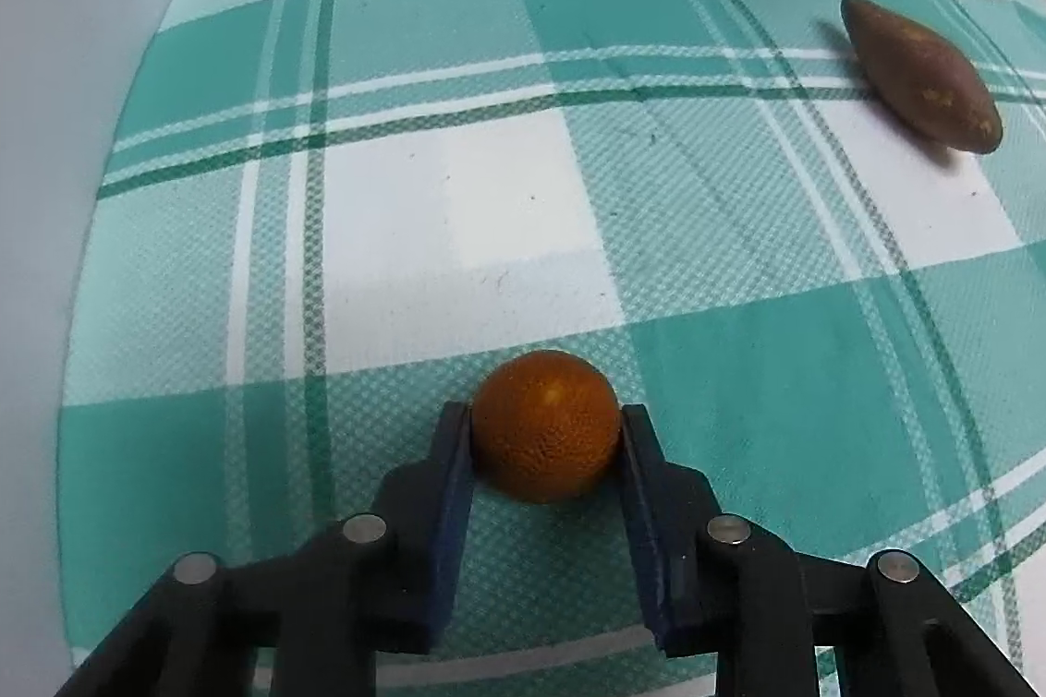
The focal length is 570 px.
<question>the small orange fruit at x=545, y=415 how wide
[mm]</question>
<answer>About 29 mm, judging by the image.</answer>
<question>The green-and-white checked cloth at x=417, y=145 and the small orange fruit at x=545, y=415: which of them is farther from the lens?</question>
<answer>It's the green-and-white checked cloth.</answer>
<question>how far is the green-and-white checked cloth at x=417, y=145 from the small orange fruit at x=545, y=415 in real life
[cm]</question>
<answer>About 10.0 cm, straight-line.</answer>
